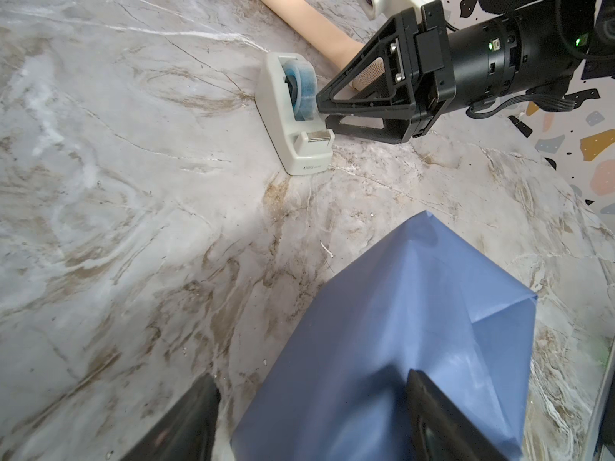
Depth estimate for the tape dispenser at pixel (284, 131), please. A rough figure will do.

27 cm.

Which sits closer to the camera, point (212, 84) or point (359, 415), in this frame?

Point (359, 415).

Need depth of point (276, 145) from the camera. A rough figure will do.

29 cm.

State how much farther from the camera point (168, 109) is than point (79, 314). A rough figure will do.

9 cm.

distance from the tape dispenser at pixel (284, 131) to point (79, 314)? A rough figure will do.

22 cm.

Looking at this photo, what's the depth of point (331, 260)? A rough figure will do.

25 cm.

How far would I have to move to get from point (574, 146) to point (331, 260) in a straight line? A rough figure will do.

57 cm.

